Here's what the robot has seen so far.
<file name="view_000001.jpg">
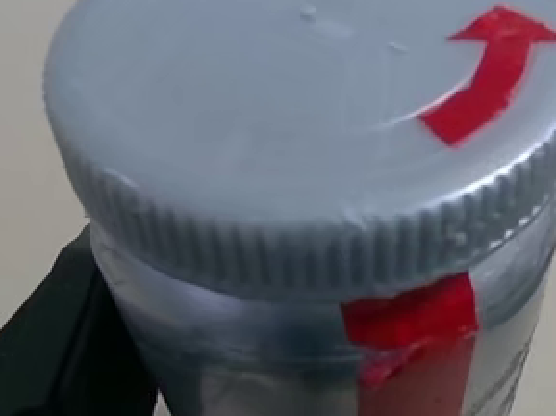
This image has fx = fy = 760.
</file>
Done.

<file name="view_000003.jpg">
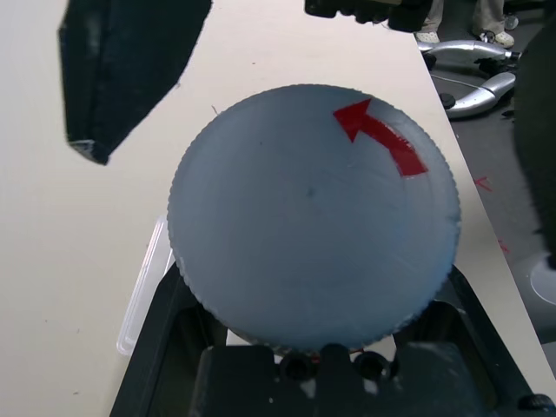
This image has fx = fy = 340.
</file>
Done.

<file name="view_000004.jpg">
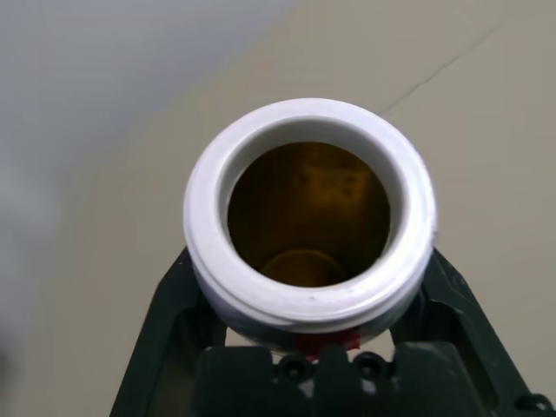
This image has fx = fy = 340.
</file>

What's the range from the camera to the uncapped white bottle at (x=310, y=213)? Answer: 4.4 in
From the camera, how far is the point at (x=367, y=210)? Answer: 3.8 in
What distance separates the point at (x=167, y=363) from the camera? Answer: 2.8 in
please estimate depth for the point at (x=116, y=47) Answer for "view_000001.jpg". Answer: 3.0 in
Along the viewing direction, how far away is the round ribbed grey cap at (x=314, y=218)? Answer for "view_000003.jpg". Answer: 2.6 in
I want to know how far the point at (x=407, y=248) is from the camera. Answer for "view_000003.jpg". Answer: 2.6 in
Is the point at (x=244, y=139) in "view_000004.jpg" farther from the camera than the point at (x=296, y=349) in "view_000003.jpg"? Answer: yes
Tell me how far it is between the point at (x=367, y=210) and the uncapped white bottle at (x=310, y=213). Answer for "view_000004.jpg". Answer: 0.8 in
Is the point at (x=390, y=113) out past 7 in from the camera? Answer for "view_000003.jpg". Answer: no
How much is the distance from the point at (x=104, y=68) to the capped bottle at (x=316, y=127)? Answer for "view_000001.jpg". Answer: 0.9 in
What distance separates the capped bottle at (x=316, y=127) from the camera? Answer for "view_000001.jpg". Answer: 2.7 in
